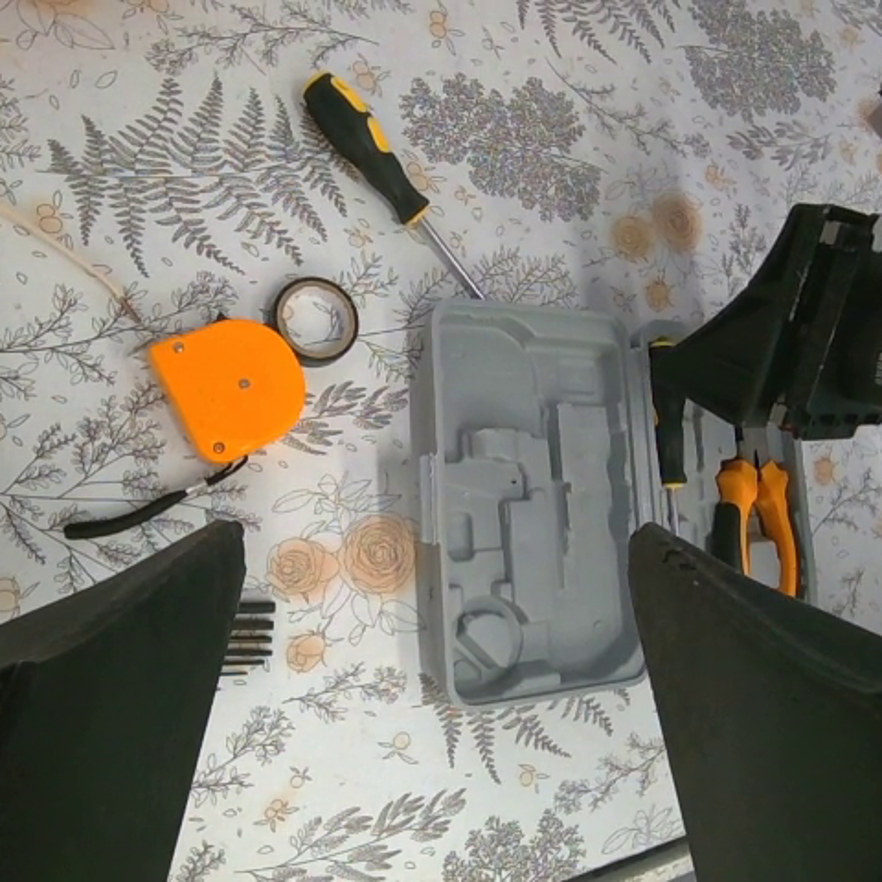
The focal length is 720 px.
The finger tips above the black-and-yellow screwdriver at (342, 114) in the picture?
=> No
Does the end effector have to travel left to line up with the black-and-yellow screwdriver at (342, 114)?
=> Yes
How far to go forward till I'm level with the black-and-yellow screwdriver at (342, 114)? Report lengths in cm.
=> About 27 centimetres
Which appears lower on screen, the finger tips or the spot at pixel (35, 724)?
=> The spot at pixel (35, 724)
